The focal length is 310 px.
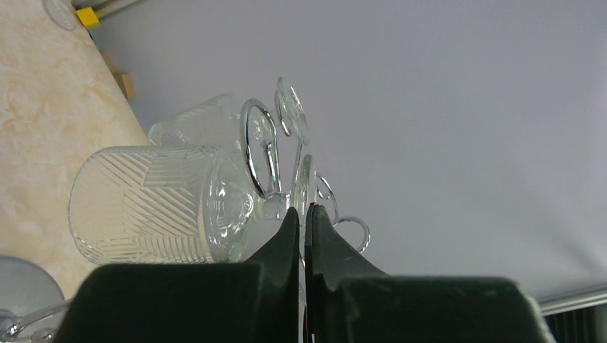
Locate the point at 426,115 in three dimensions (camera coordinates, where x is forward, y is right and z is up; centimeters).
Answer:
(65.9, 25.1, 12.0)

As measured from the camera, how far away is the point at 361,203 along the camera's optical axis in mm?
745

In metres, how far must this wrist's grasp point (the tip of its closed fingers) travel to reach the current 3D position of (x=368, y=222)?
0.642

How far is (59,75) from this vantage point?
460 mm

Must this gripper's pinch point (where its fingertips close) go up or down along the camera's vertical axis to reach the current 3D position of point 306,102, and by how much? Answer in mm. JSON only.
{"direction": "up", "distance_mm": 166}

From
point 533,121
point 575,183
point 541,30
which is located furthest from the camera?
point 575,183

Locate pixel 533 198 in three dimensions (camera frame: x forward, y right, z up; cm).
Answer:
(72.4, 53.3, -6.3)

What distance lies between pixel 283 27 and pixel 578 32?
567 millimetres

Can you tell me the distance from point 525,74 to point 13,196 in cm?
85.0

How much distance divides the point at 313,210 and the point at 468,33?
24.57 inches

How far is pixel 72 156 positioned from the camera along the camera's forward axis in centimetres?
43.7

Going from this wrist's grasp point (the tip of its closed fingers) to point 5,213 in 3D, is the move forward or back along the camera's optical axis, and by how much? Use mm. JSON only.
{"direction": "forward", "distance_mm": 185}

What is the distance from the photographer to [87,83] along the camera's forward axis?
50.9cm

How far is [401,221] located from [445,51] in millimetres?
393

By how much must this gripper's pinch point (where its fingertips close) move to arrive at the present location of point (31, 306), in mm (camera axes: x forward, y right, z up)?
(166, -285, -119)

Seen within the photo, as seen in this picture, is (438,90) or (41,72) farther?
(438,90)

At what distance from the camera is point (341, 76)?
0.636m

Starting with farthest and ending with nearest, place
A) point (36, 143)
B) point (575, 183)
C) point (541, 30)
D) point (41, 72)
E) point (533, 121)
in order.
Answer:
point (575, 183) > point (533, 121) > point (541, 30) > point (41, 72) > point (36, 143)

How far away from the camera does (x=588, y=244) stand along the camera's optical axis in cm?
76.8

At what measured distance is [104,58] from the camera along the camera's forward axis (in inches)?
24.20

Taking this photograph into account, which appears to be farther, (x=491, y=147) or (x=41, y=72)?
(x=491, y=147)

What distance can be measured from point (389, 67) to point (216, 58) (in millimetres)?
352

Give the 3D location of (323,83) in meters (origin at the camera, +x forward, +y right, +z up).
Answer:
(0.643, 0.030, 0.182)

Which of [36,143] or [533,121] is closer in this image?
[36,143]

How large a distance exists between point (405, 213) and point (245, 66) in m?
0.497

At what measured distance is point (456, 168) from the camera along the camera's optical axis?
2.304ft

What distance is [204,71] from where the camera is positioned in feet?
2.101
